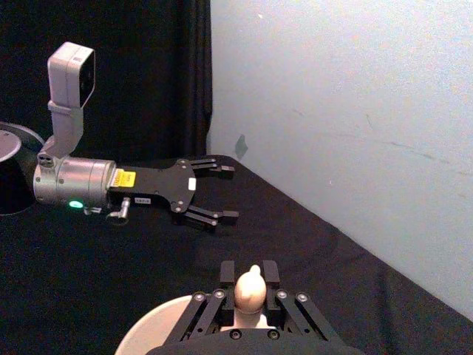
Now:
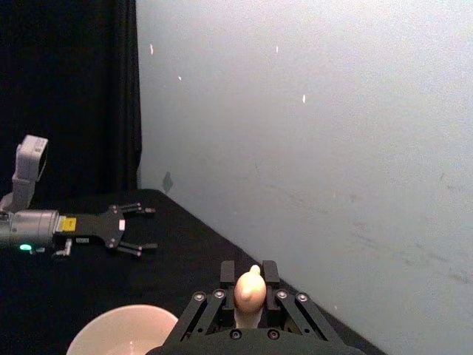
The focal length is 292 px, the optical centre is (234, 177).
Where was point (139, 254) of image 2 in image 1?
[214, 223]
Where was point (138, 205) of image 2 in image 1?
[213, 161]
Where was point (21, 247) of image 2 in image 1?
[70, 204]
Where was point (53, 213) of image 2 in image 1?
[107, 163]
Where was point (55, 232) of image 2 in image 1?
[109, 188]
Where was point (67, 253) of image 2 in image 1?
[123, 215]
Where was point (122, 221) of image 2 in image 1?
[192, 180]
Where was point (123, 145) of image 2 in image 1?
[192, 106]
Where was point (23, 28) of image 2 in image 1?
out of view
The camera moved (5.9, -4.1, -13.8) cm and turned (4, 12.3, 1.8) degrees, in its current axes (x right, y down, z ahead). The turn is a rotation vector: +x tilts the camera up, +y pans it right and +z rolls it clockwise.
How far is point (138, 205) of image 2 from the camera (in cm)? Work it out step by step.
Match in image 1: (213, 161)
Lens distortion: small
Corrected for the turn = (213, 161) rotated by (-4, -12.3, -1.8) degrees = (148, 183)
Disparity in y = 183 - 205 = -22 px
Pixels from centre = 183 - 177 = 6 px
Depth = (focal length · move down - pixels from centre · move ahead) / disparity = (292 · (-4.1) - 6 · (-13.8)) / (-22) = (-1197.2 - (-82.8)) / (-22) = -1114.4 / (-22) = 50.7 cm
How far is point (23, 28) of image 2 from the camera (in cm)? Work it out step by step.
Match in image 1: out of view, so can't triangulate
Estimated depth ≈ 79.8 cm
